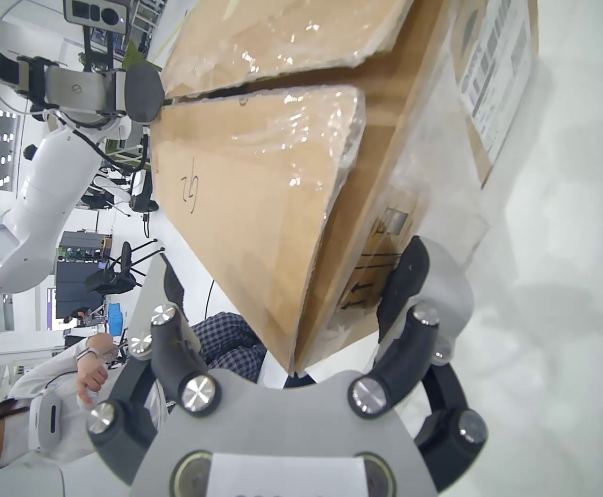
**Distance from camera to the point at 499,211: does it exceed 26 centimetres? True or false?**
False

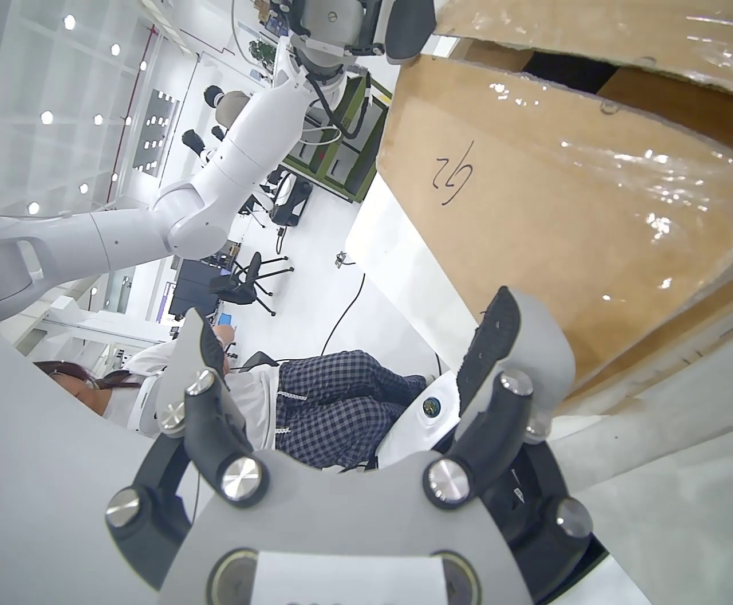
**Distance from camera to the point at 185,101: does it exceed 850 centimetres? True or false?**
False

